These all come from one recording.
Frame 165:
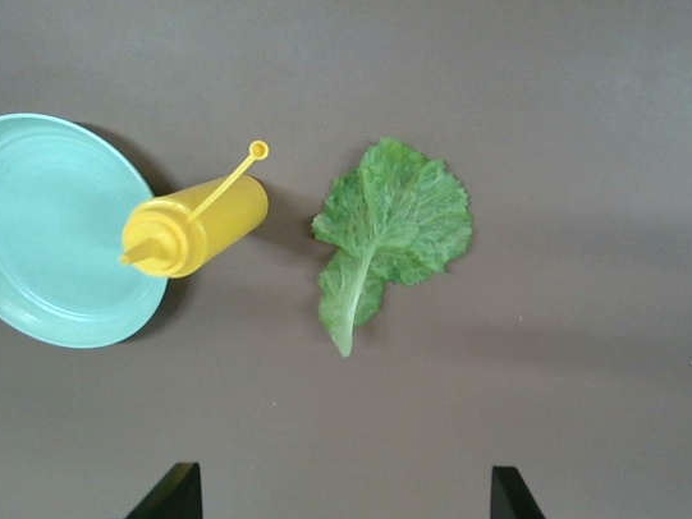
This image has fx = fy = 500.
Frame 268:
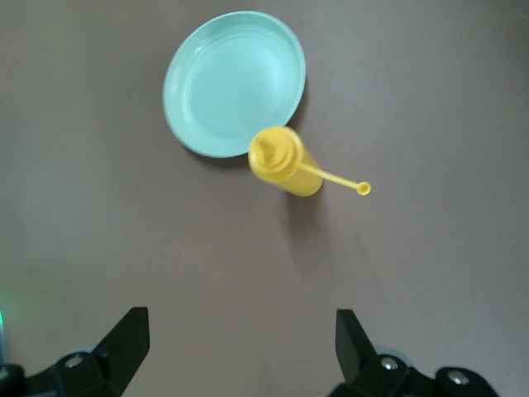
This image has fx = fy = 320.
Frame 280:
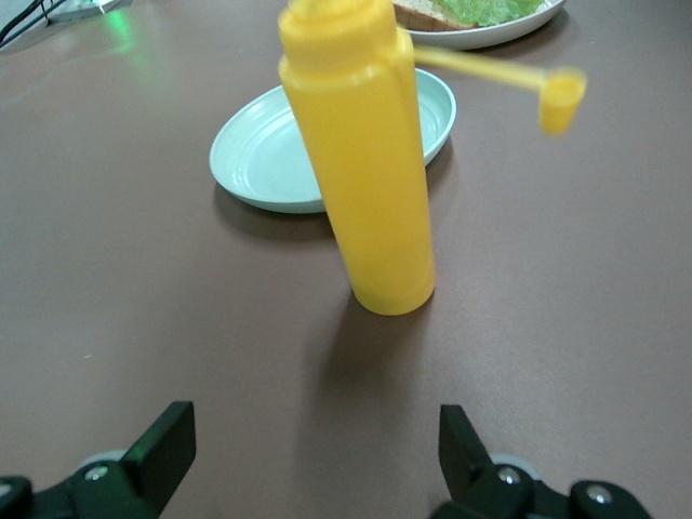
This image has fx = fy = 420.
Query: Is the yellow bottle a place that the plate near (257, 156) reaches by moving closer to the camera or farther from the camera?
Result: Closer.
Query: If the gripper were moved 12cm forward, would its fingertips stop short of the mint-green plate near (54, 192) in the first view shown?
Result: Yes.
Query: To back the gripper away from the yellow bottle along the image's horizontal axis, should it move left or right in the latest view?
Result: Left.
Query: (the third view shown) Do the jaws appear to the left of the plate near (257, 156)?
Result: No.
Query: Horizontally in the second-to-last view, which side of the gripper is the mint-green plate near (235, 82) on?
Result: Left.
